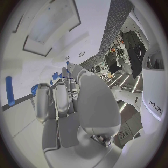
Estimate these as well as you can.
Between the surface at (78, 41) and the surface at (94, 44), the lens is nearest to the surface at (78, 41).
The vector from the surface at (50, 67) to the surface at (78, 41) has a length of 9.7 cm.
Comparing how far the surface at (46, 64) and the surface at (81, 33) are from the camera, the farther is the surface at (46, 64).
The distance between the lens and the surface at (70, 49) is 10.1 cm.
